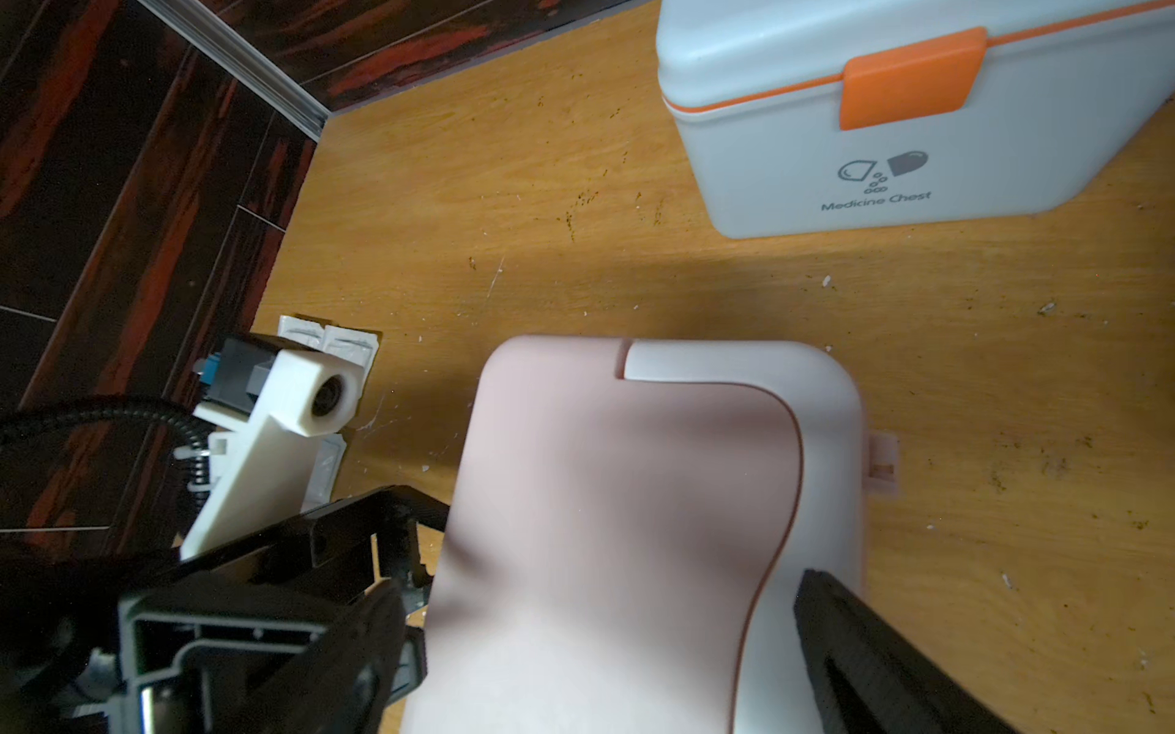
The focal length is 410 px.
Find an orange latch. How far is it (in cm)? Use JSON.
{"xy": [907, 82], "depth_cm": 17.1}
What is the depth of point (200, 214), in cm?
60.0
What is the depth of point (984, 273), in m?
0.243
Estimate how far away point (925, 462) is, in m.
0.231
